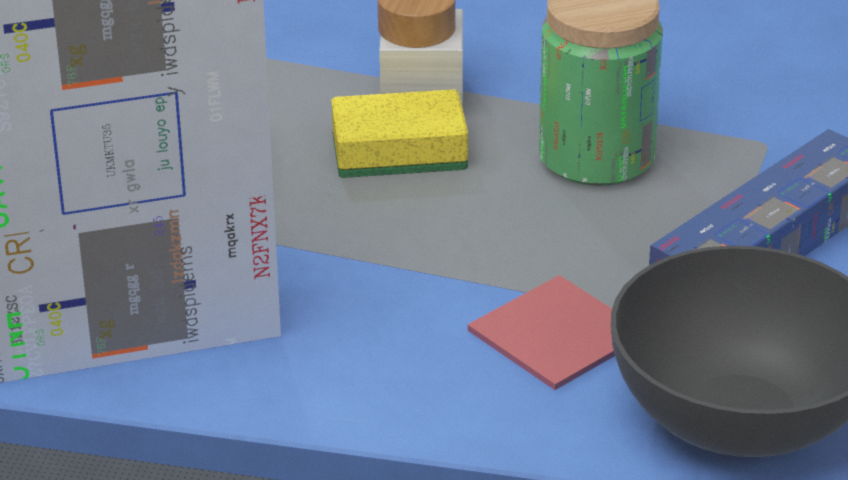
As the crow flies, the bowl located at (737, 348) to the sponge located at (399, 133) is twenty-nine centimetres.
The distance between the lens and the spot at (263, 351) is one hundred thirty-seven centimetres.
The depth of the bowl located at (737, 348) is one hundred thirty-five centimetres.
